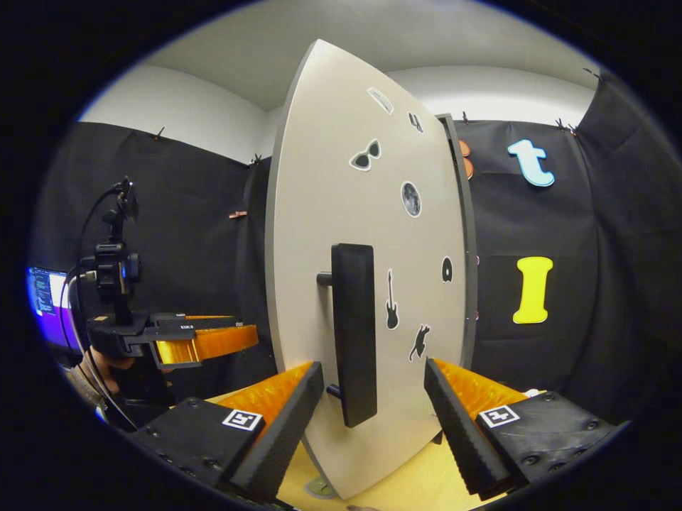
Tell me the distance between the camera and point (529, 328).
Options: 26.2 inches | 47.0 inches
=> 26.2 inches
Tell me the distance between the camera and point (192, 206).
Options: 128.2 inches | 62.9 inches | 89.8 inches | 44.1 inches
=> 44.1 inches
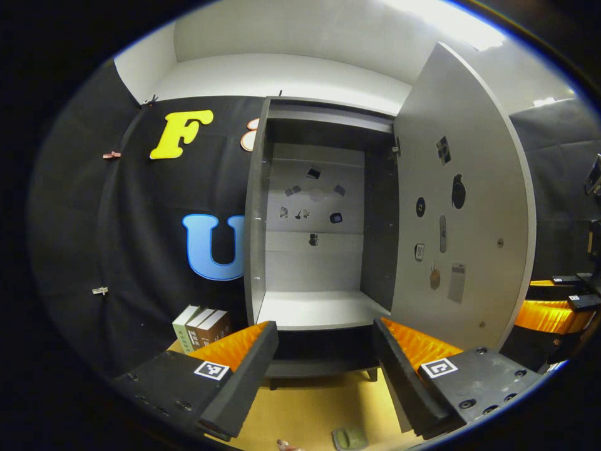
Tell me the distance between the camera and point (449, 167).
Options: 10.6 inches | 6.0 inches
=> 10.6 inches
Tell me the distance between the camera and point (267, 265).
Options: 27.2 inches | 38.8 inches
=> 27.2 inches
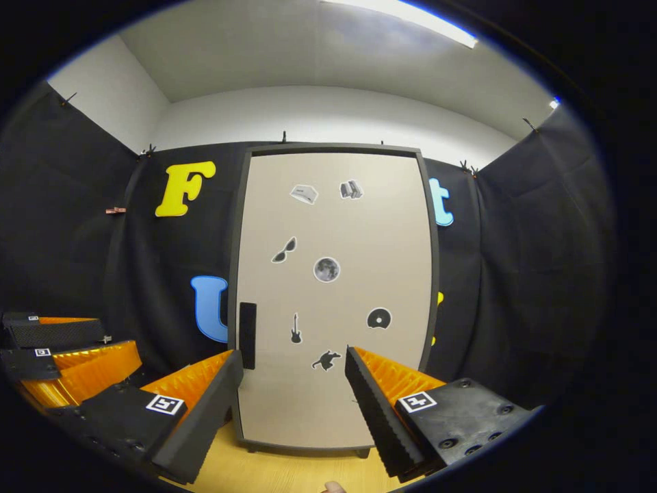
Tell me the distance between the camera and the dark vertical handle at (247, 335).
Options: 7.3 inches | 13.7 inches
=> 13.7 inches
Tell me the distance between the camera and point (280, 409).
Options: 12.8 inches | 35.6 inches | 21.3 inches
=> 12.8 inches
